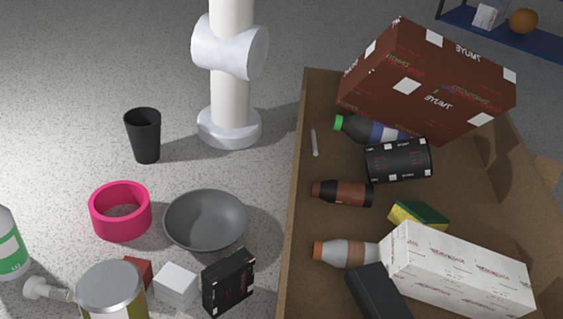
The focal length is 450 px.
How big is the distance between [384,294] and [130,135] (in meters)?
0.507

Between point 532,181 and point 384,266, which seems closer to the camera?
point 384,266

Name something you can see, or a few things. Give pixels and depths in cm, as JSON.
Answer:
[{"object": "bottle", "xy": [345, 252], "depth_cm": 67.3}, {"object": "cup", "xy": [144, 135], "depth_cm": 79.7}, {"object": "box", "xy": [455, 274], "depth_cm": 57.5}, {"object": "bowl", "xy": [205, 220], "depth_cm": 74.8}]

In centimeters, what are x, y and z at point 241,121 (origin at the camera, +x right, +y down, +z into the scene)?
(-8.0, -7.4, 89.9)

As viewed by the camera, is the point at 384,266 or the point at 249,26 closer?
the point at 384,266

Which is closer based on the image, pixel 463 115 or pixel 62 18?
pixel 463 115

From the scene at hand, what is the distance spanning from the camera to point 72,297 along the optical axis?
24.20 inches

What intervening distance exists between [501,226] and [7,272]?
2.579ft

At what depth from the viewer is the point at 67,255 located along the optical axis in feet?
2.223

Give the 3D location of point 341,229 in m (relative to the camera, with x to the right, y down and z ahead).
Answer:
(0.101, 0.118, 0.761)

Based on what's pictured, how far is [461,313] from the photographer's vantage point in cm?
62.9

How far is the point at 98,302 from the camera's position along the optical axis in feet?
1.649

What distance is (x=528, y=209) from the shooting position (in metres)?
0.742

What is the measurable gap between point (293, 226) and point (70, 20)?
3.157ft

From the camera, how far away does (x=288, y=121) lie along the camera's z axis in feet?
3.267

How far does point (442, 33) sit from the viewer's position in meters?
1.450

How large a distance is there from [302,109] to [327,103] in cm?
18.2

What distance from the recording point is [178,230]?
72.1cm
